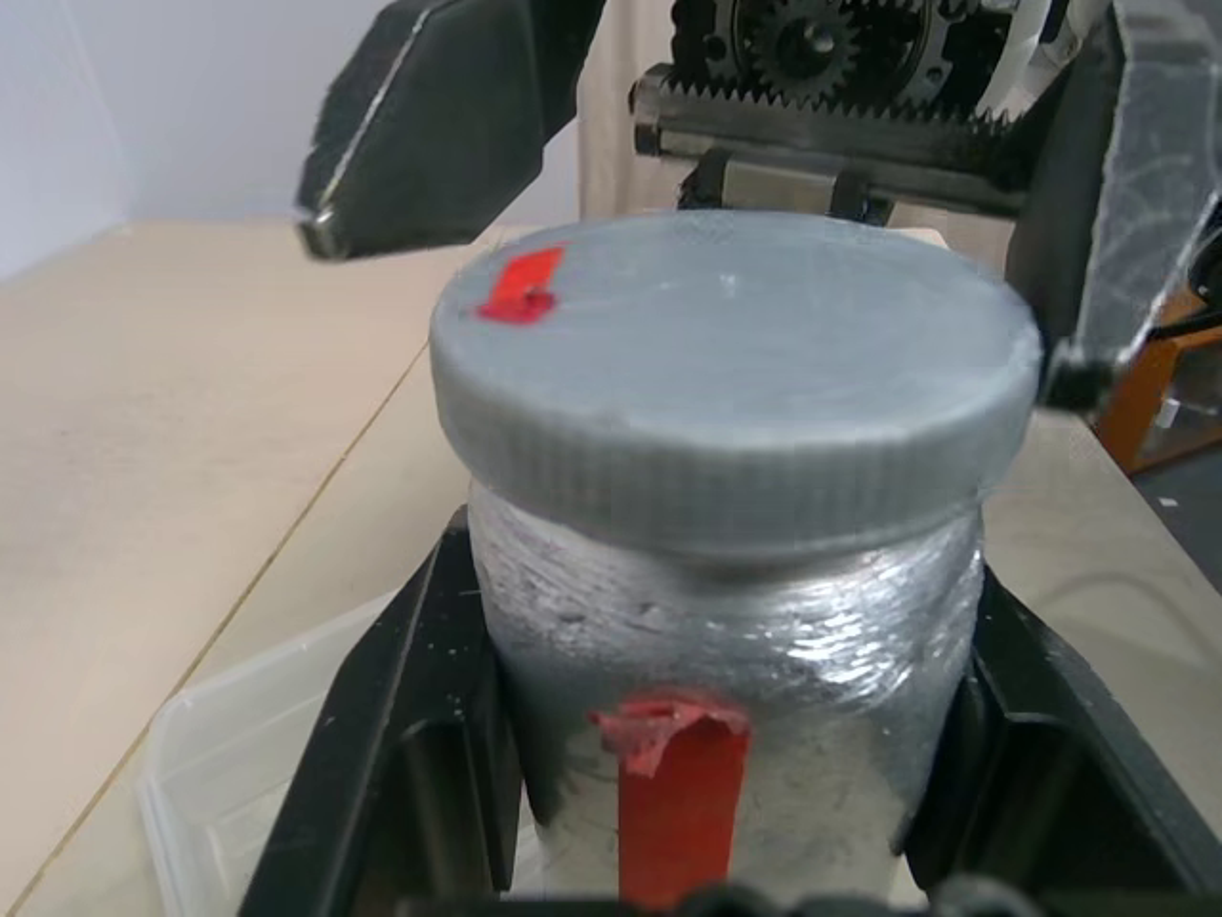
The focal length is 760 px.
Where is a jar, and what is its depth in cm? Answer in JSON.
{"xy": [757, 602], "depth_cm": 5.3}
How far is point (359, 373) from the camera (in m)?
0.45
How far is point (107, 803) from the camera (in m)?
0.23
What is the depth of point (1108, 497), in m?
0.32
